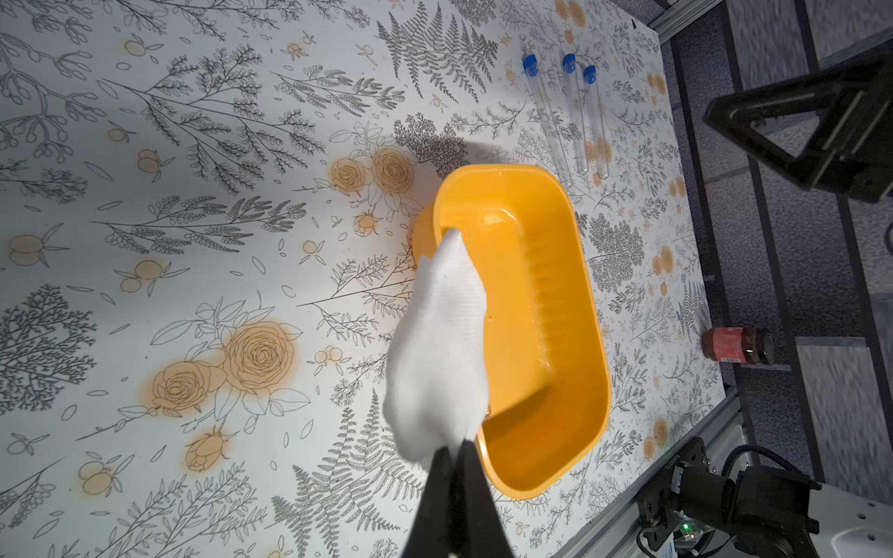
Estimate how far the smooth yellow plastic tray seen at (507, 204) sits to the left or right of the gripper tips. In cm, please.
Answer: Right: 6.1 cm
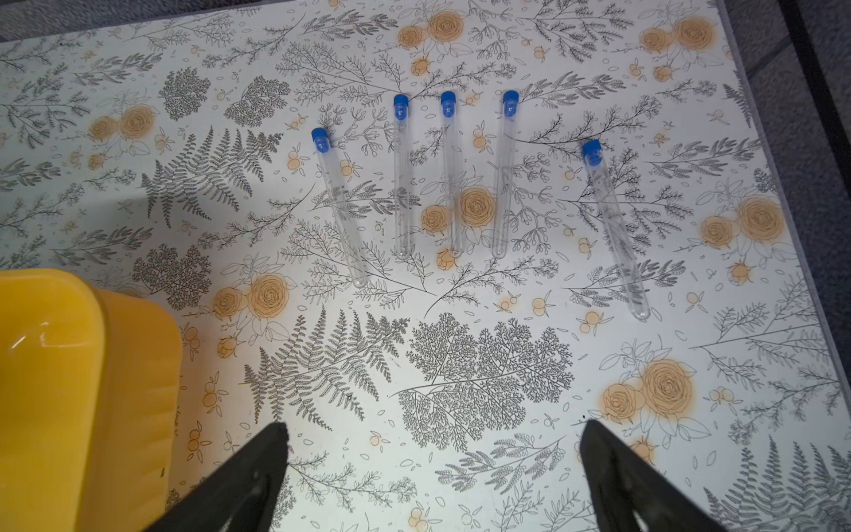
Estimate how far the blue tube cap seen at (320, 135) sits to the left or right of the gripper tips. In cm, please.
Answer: Left: 11.2 cm
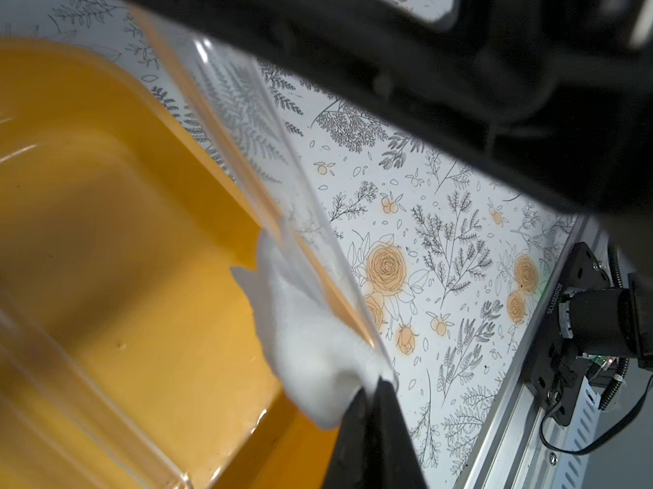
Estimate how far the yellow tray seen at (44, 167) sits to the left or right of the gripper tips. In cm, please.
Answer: Left: 17.5 cm
